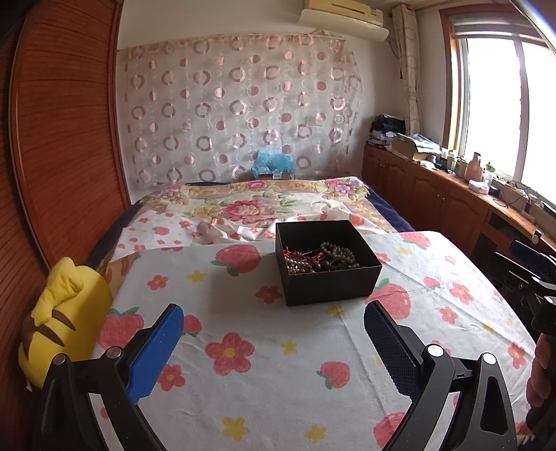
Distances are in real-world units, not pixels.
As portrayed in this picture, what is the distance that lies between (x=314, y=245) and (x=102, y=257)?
79.9cm

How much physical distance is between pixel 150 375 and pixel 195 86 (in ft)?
7.145

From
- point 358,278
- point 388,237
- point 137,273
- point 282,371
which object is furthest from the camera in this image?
point 388,237

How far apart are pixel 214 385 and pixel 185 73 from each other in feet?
7.270

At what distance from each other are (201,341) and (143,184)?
2.217 m

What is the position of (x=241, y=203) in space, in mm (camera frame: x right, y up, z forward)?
(-209, 127, 1266)

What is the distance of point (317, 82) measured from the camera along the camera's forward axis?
1806 mm

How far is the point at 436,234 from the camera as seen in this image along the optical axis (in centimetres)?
45.8

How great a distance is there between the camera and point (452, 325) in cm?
23.1

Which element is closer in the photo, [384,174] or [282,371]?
[282,371]

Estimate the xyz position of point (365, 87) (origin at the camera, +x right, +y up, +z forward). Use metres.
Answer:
(0.897, 1.446, 1.876)

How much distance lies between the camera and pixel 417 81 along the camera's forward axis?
1.549 m

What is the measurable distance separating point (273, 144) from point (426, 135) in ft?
5.007

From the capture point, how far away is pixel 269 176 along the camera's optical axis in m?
1.960

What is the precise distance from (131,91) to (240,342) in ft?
7.615

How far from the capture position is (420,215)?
150.2cm

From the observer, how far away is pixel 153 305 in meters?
0.271

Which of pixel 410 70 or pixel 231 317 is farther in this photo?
pixel 410 70

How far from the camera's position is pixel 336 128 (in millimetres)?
1993

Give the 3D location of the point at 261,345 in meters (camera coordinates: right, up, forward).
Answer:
(-0.018, -0.136, 0.231)

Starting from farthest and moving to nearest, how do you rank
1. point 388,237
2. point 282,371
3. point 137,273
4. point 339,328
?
point 388,237
point 137,273
point 339,328
point 282,371

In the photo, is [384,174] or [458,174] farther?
[384,174]

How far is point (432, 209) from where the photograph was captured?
136.6 centimetres
